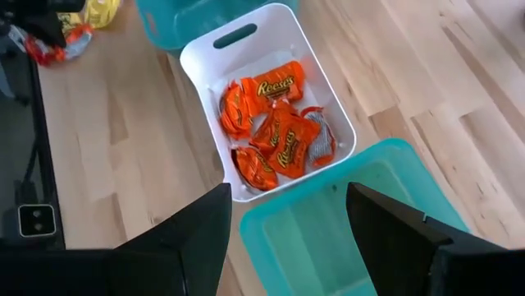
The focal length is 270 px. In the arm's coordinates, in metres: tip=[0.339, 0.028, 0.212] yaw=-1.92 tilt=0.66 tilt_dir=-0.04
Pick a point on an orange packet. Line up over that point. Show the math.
Orange packet: pixel (259, 175)
Spot straight below the gripper: (318, 211)
Offset right in the image ≈ -0.067 m
Offset up in the image ≈ 0.041 m
Image right, in the arm's axes = (cos(yaw), sin(yaw)) = (cos(-1.92), sin(-1.92)) = (-0.342, -0.940)
Image up, in the arm's axes = (-sin(yaw), cos(yaw)) = (0.940, -0.342)
Move = offset right · image right + offset up · image up = -0.067 · (-0.342, -0.940) + 0.041 · (0.940, -0.342) = (0.061, 0.049) m
Goal = tip + move = (0.339, 0.028) + (0.061, 0.049) = (0.400, 0.077) m
Distance to move = √(0.061² + 0.049²) = 0.078 m
Lined up already (within 0.02 m)? 0.078 ≥ 0.02, so no
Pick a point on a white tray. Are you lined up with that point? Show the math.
White tray: pixel (276, 45)
Spot straight below the gripper: (318, 211)
Offset right in the image ≈ -0.045 m
Offset up in the image ≈ 0.211 m
Image right, in the arm's axes = (cos(yaw), sin(yaw)) = (cos(-1.92), sin(-1.92)) = (-0.342, -0.940)
Image up, in the arm's axes = (-sin(yaw), cos(yaw)) = (0.940, -0.342)
Move = offset right · image right + offset up · image up = -0.045 · (-0.342, -0.940) + 0.211 · (0.940, -0.342) = (0.214, -0.030) m
Goal = tip + move = (0.339, 0.028) + (0.214, -0.030) = (0.553, -0.002) m
Distance to move = √(0.214² + (-0.030)²) = 0.216 m
Lined up (within 0.02 m)? 0.216 ≥ 0.02, so no
